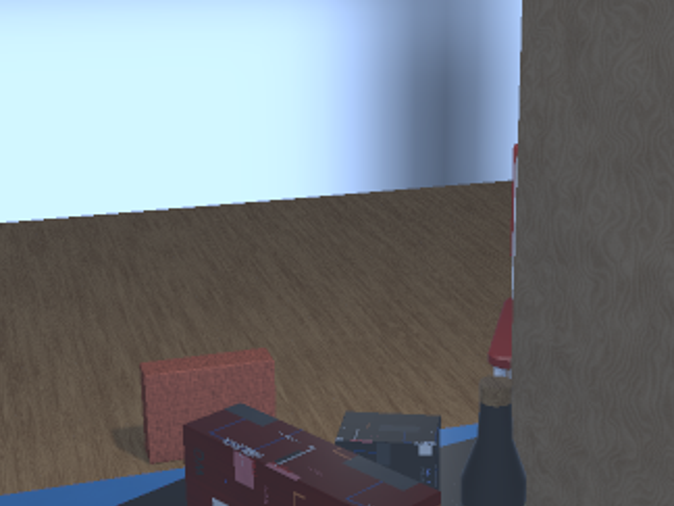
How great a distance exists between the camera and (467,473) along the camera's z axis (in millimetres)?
1128

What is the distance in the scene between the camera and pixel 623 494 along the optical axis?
3.898 ft

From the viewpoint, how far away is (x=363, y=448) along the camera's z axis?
3.720ft

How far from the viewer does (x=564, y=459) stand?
1277mm

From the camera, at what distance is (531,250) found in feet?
4.206

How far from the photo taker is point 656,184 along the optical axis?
3.535 ft

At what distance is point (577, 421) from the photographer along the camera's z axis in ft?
4.086
